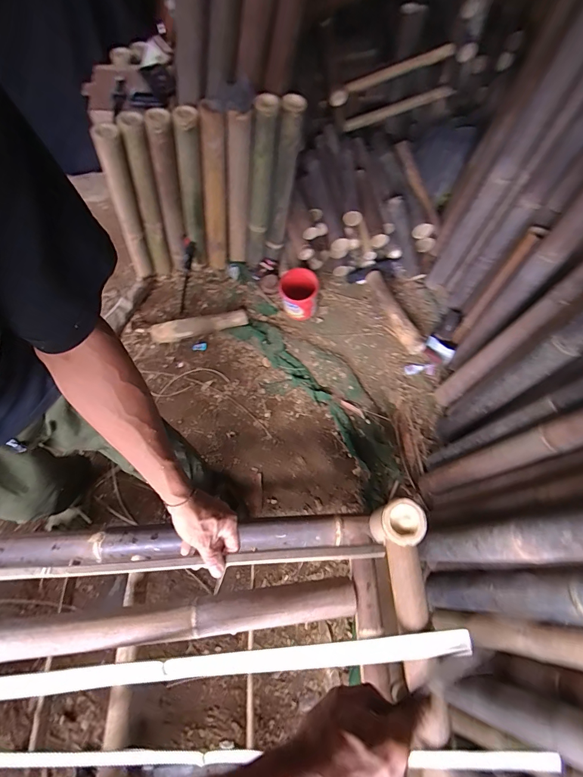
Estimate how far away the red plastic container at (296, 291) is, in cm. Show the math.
Endpoints: (300, 267), (300, 321)
Real size ≈ 21.0 cm
Apparent size = 321 - 267 = 54 px
Focal length ≈ 360 px
Distance = focal length * real size / apparent size = 360 * 21.0 / 54 = 140.0 cm
